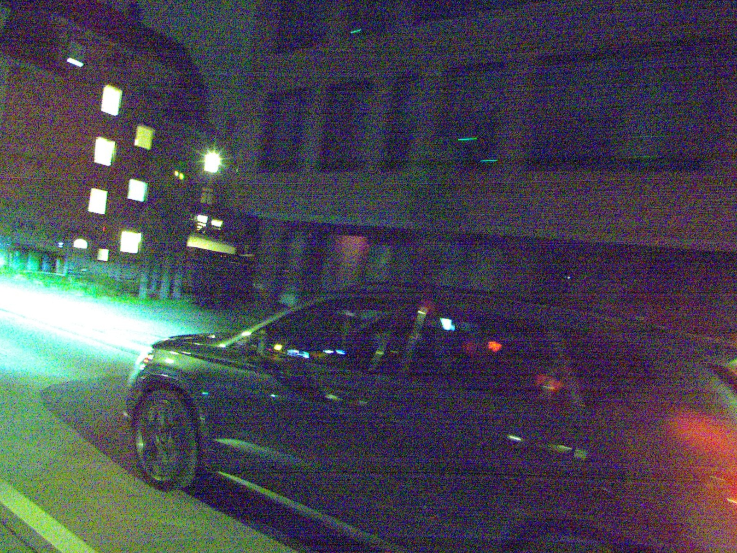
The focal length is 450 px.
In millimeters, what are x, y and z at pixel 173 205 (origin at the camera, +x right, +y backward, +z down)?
(-6574, -15108, -2291)

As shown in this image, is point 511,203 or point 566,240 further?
point 566,240

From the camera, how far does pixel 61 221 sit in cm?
2401

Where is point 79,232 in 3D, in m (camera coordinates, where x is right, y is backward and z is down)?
(-16.11, -24.70, -2.33)

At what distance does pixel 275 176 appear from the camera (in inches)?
640

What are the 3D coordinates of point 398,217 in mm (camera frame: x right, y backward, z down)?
(862, -13538, -1660)

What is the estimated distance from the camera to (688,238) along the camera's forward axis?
10.4 metres

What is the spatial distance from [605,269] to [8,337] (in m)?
13.6

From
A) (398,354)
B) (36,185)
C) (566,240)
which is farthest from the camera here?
(36,185)

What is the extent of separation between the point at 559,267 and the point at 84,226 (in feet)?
80.5

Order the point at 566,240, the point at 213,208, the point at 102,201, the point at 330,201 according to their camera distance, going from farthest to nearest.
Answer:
1. the point at 213,208
2. the point at 102,201
3. the point at 330,201
4. the point at 566,240

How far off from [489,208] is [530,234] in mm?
1537

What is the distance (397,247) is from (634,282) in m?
7.02

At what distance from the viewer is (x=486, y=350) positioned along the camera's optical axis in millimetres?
3099

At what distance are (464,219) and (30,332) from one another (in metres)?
8.90

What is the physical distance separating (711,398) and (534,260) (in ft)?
40.6

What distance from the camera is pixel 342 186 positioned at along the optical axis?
14628mm

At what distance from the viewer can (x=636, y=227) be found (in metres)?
10.6

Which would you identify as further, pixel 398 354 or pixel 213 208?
pixel 213 208

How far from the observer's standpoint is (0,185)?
21.9 meters

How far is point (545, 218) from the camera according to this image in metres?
11.5

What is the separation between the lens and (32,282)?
16679mm

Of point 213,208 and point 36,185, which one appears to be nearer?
point 36,185
